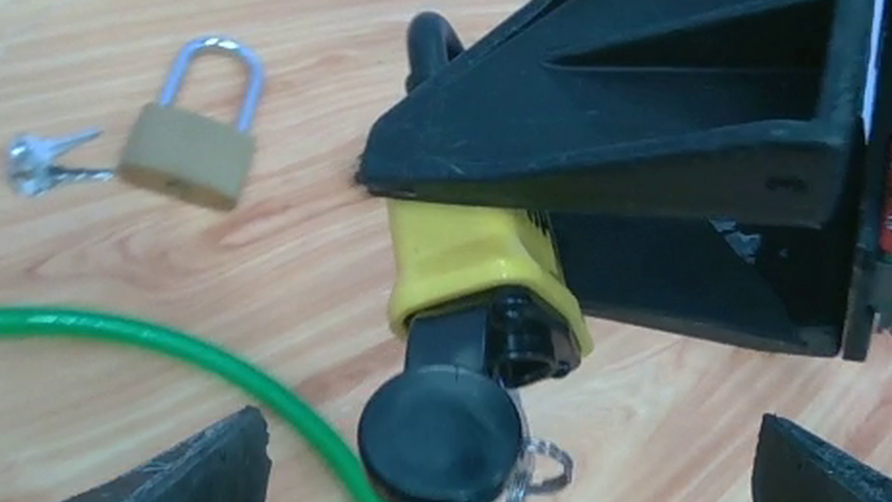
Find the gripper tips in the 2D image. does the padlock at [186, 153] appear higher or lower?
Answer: In the 2D image, the padlock at [186, 153] appears higher than the gripper tips.
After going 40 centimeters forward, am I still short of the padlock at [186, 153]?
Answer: no
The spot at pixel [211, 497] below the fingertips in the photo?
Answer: Yes.
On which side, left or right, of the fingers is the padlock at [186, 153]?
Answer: Left, I think.
